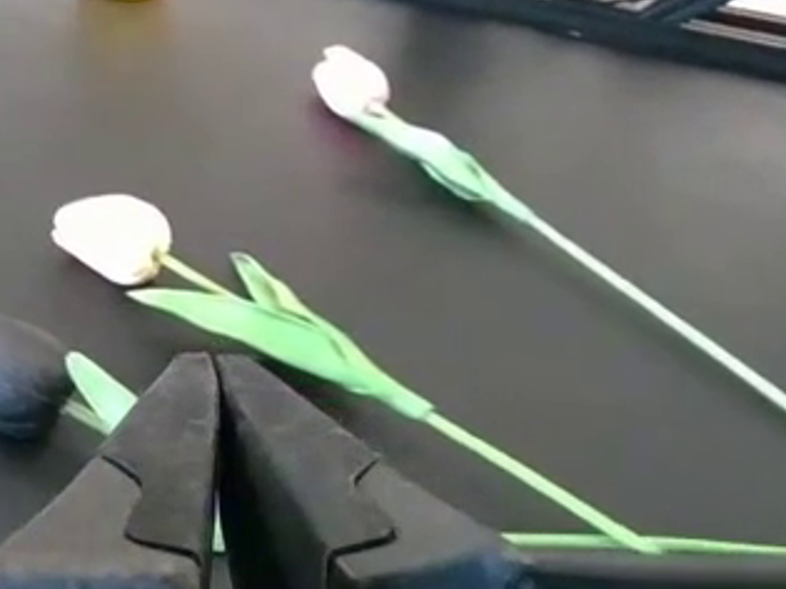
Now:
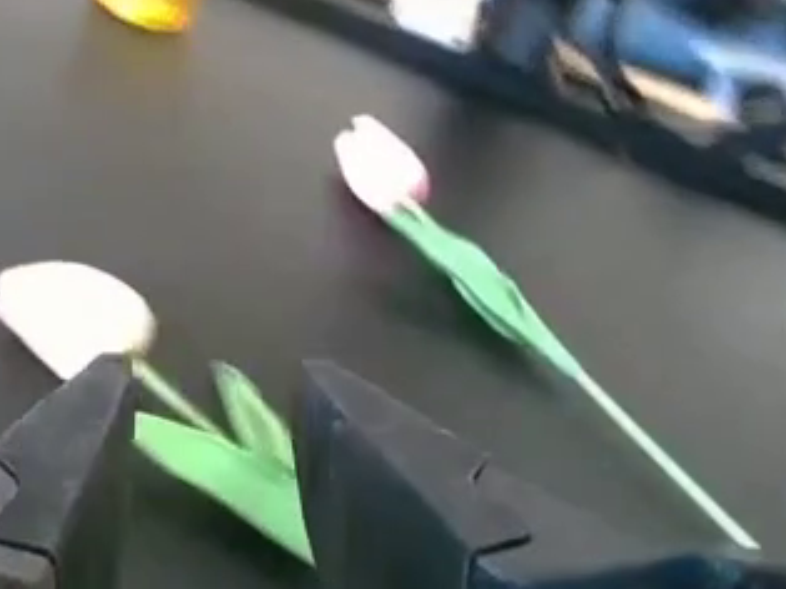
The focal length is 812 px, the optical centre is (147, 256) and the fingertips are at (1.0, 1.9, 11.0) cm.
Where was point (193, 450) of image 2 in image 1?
[214, 310]
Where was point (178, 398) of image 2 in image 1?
[200, 276]
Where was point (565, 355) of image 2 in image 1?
[519, 207]
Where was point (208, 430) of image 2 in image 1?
[226, 295]
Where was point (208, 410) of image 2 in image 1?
[228, 284]
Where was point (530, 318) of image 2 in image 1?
[487, 182]
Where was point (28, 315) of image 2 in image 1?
[79, 240]
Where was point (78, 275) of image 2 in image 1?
[115, 204]
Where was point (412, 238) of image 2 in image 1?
[382, 135]
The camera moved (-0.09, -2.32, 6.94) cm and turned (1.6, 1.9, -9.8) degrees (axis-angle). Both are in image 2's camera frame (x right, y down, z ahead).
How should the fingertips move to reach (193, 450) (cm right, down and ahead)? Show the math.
Match in image 1: (214, 310)
Lens distortion: small
Corrected for the turn = (214, 310) rotated by (-1.6, -1.9, 9.8) degrees = (175, 341)
Parallax in y = 341 - 450 = -109 px
Pixels from centre = 341 - 256 = 85 px
Depth = (focal length * move down - pixels from centre * move ahead) / parallax = (812 * (-2.32) - 85 * 6.94) / (-109) = (-1883.84 - 589.9) / (-109) = -2473.74 / (-109) = 22.7 cm
Right of the camera = (x - centre x) * depth / focal length = (193 - 147) * 22.7 / 812 = 1.3 cm
Down from the camera = (y - centre y) * depth / focal length = (450 - 256) * 22.7 / 812 = 5.4 cm
From the fingertips = (right, down, depth) - fingertips = (1.3, 5.4, 22.7) - (1.0, 1.9, 11.0) = (0.3, 3.5, 11.7) cm
Between the fingers? no
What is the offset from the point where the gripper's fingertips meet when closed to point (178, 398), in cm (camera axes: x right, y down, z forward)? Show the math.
Match in image 1: (200, 276)
Lens distortion: small
Corrected for the turn = (200, 276) rotated by (-1.6, -1.9, 9.8) degrees = (167, 305)
Parallax in y = 305 - 398 = -93 px
Pixels from centre = 305 - 256 = 49 px
Depth = (focal length * move down - pixels from centre * move ahead) / parallax = (812 * (-2.32) - 49 * 6.94) / (-93) = (-1883.84 - 340.06) / (-93) = -2223.9 / (-93) = 23.9 cm
Right of the camera = (x - centre x) * depth / focal length = (178 - 147) * 23.9 / 812 = 0.9 cm
Down from the camera = (y - centre y) * depth / focal length = (398 - 256) * 23.9 / 812 = 4.2 cm
From the fingertips = (right, down, depth) - fingertips = (0.9, 4.2, 23.9) - (1.0, 1.9, 11.0) = (-0.1, 2.3, 12.9) cm
Between the fingers? no
